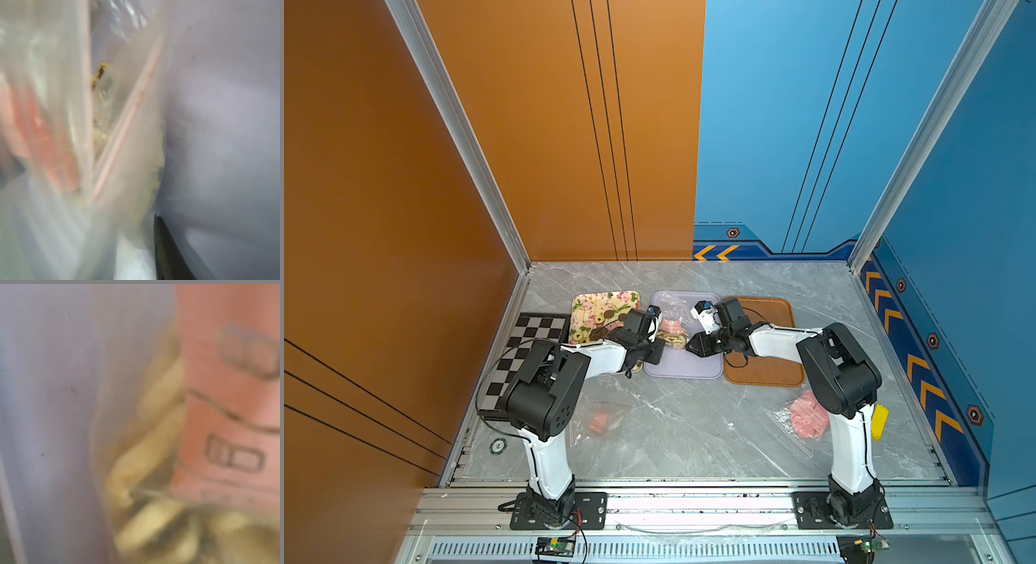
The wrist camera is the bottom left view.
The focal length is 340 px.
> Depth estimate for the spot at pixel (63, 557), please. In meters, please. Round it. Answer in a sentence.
The spot at pixel (63, 557) is at a depth of 0.10 m.
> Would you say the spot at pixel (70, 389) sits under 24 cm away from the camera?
yes
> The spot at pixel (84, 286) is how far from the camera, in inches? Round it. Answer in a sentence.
Seen from the camera, the spot at pixel (84, 286) lies at a depth of 5 in.
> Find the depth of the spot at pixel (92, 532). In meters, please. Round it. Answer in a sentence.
Seen from the camera, the spot at pixel (92, 532) lies at a depth of 0.10 m.
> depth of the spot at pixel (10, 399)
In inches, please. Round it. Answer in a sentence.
The distance between the lens and the spot at pixel (10, 399) is 4 in.
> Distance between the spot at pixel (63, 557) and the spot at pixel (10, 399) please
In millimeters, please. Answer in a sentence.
The vector from the spot at pixel (63, 557) to the spot at pixel (10, 399) has a length of 49 mm.
